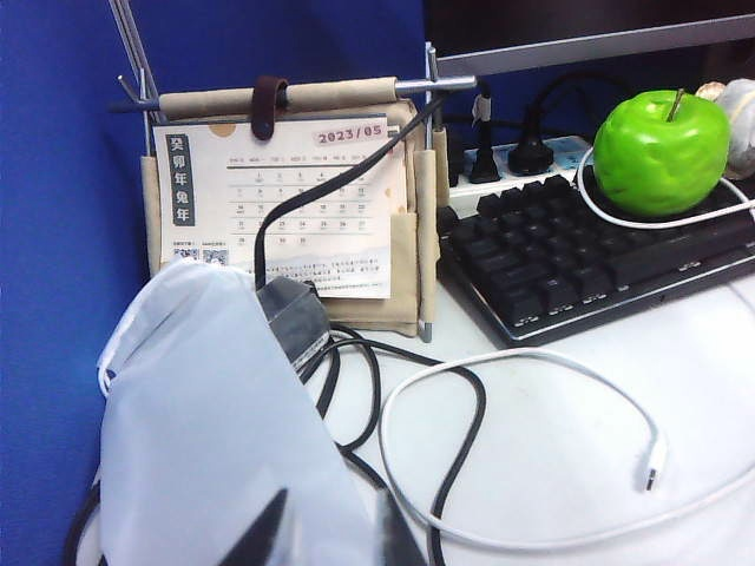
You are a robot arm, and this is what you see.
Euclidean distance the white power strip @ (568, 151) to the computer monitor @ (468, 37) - 18 cm.
